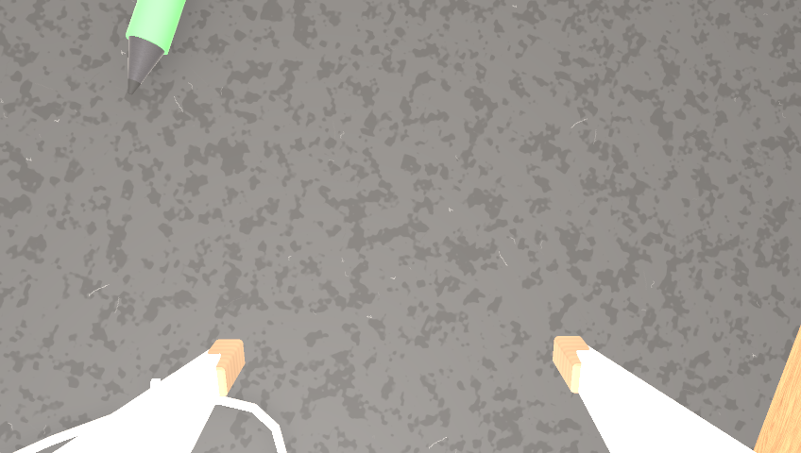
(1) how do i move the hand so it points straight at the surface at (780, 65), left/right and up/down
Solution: Right by 0.187m, up by 0.083m
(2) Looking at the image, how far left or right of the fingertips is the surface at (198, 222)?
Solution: Left by 0.086m
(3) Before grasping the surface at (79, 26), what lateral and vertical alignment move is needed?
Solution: Left by 0.137m, up by 0.098m
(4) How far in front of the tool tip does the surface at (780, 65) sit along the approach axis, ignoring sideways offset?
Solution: 0.126m
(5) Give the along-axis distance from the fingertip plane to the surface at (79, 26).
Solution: 0.104m
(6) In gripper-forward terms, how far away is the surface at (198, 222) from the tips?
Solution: 0.082m
